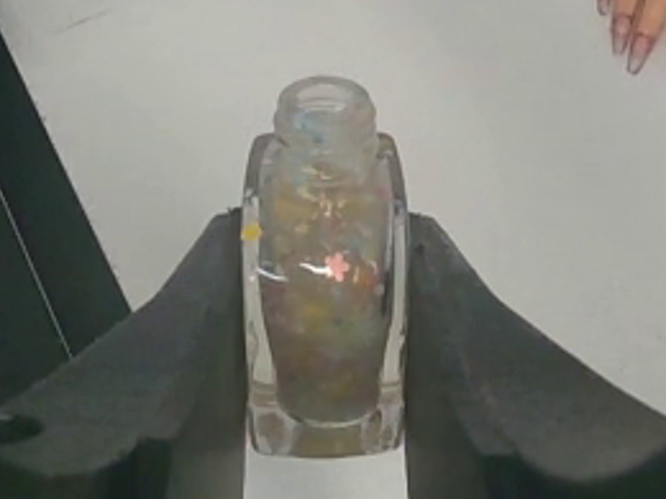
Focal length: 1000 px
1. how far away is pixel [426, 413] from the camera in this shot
3.9 inches.
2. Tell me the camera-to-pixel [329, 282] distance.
4.7 inches.
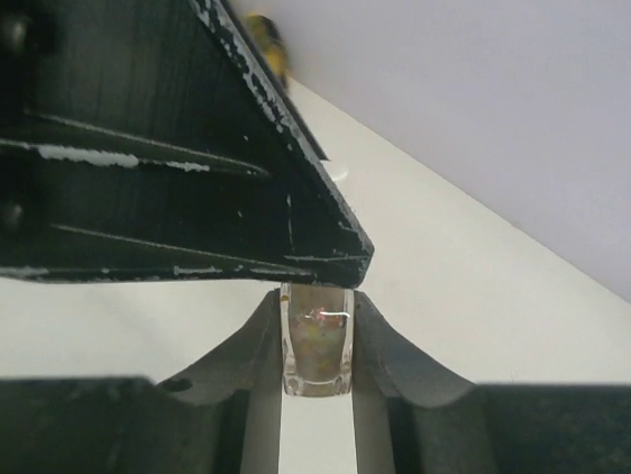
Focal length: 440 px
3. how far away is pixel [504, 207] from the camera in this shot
29.4 inches.
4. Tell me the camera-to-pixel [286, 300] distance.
4.8 inches.
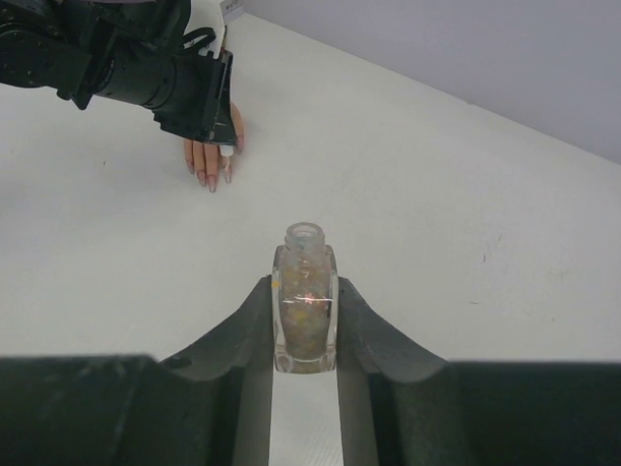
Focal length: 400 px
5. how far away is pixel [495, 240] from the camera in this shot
20.7 inches.
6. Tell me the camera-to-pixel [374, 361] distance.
2.9 inches.
